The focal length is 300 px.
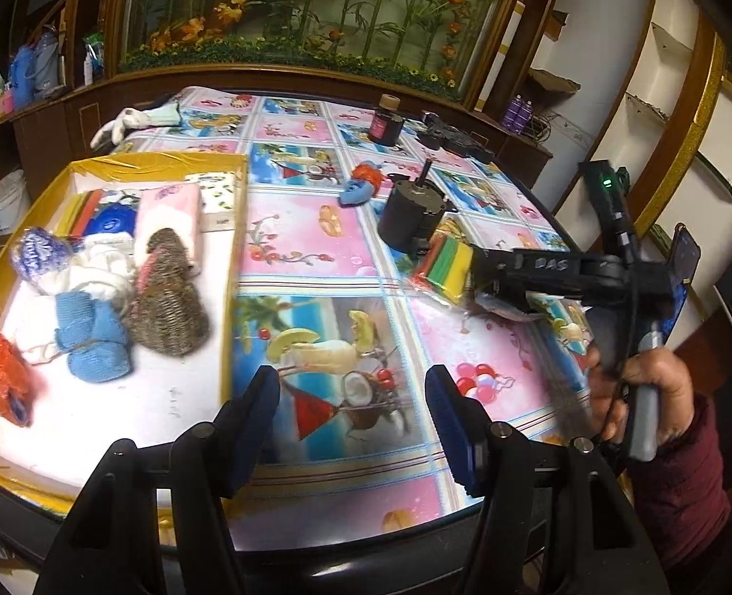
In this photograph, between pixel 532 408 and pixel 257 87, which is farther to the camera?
pixel 257 87

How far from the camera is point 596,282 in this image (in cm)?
15.2

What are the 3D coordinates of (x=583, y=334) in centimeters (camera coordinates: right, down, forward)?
(28.3, 4.9, 31.3)

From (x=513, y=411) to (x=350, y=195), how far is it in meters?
0.27

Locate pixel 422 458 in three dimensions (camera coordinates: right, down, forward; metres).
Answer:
(0.037, 0.104, 0.172)

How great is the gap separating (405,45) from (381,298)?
58.42 inches

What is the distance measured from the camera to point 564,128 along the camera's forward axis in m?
1.28

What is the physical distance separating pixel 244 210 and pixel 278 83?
1174mm

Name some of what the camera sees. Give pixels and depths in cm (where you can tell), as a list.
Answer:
- box (225, 286)
- worktop (317, 246): 27.3 cm

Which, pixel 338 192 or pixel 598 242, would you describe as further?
pixel 598 242

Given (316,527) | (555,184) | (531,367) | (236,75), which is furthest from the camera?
(555,184)

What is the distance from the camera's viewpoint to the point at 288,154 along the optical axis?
38.1cm

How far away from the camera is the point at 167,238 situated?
16.7cm

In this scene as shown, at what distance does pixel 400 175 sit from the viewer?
1.387ft

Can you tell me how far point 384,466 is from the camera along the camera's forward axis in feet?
0.54

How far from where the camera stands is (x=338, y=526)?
13.2cm

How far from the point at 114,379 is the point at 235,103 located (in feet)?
1.94

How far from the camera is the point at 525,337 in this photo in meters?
0.27
